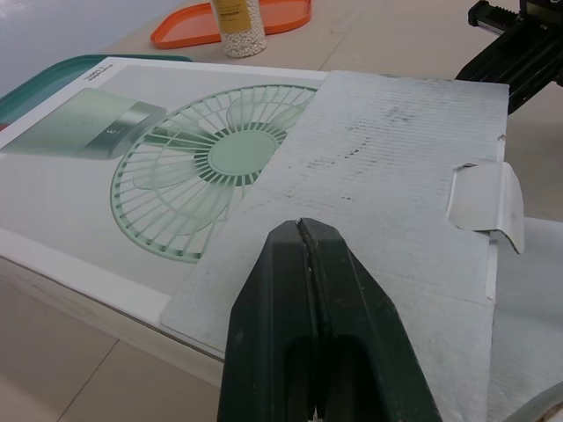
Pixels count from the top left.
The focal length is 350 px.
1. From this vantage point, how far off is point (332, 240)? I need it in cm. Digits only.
9
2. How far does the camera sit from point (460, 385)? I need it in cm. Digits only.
8
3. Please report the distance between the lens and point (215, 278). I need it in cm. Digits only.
10
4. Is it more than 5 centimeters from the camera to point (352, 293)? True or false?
True
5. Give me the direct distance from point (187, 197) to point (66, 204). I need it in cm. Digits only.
5
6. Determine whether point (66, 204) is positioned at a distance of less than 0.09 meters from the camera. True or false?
False
